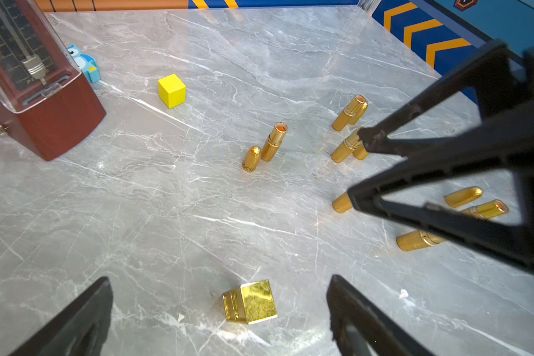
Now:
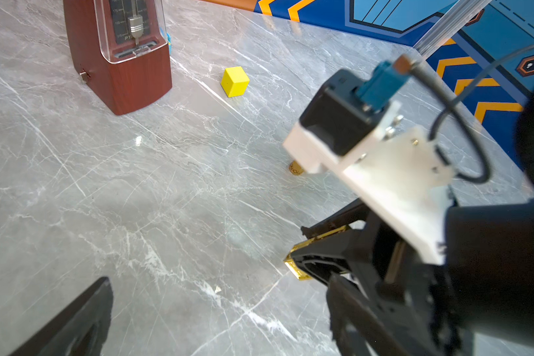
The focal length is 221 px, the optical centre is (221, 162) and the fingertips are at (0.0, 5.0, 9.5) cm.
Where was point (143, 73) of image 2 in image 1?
[61, 112]
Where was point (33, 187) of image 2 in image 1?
out of view
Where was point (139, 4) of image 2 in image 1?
[31, 42]
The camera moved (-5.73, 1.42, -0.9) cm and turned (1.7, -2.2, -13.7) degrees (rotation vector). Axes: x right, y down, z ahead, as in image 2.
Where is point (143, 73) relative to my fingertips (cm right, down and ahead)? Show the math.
In image 1: (61, 112)
Lens distortion: small
Without the rotation = (61, 112) rotated by (-1.7, 2.2, 13.7) degrees = (90, 86)
Parallax in x = 90 - 143 = -53 px
Pixels from centre = 90 - 221 = -131 px
Depth = (focal length × move right - pixels from centre × move ahead) / parallax = (221 × (-5.73) - (-131) × (-0.9)) / (-53) = (-1266.33 - 117.9) / (-53) = -1384.23 / (-53) = 26.1 cm
Right of the camera ≈ -9.3 cm
Down from the camera ≈ -9.8 cm
From the fingertips = (right, down, depth) - fingertips = (-9.3, -9.8, 26.1) - (0.0, 5.0, 9.5) = (-9.3, -14.8, 16.6) cm
Would the fingertips close on that exact spot? no
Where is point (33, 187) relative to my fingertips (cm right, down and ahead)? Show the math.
In image 1: out of view, so can't triangulate
Estimated depth ≈ 21.1 cm
Right of the camera ≈ -17.9 cm
Down from the camera ≈ 2.2 cm
From the fingertips = (right, down, depth) - fingertips = (-17.9, 2.2, 21.1) - (0.0, 5.0, 9.5) = (-17.9, -2.8, 11.6) cm
Would the fingertips close on that exact spot? no
